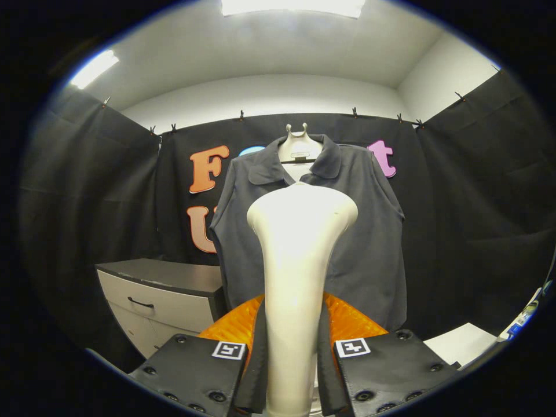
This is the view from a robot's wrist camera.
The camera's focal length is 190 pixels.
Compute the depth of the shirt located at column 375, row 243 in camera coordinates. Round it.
About 0.38 m.
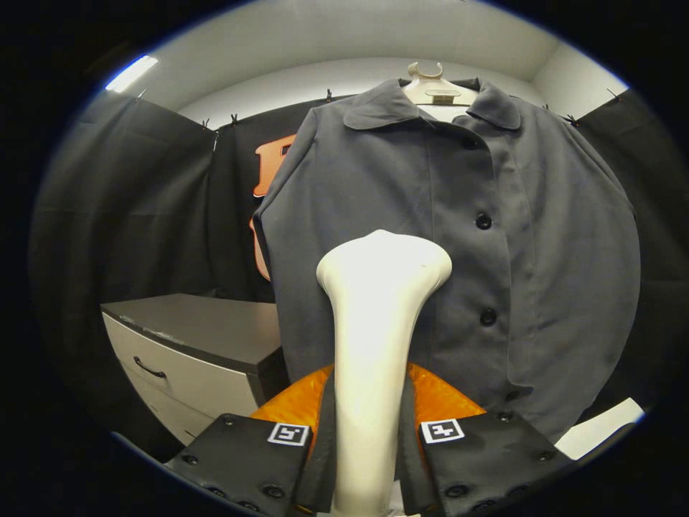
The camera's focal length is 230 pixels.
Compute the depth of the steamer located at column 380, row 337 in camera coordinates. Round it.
About 0.12 m.
